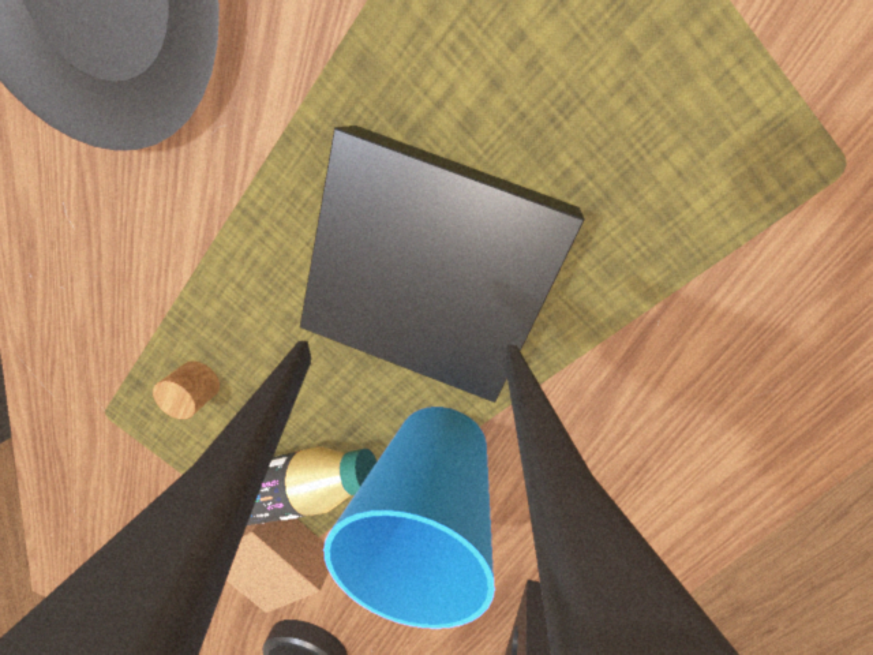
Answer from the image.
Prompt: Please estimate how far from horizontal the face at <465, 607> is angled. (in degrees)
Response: ~81 deg

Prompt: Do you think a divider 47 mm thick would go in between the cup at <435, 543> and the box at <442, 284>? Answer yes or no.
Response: No

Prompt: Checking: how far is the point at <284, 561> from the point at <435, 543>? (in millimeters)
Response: ~153 mm

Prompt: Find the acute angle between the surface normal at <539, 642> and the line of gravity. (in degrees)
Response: ~90 deg

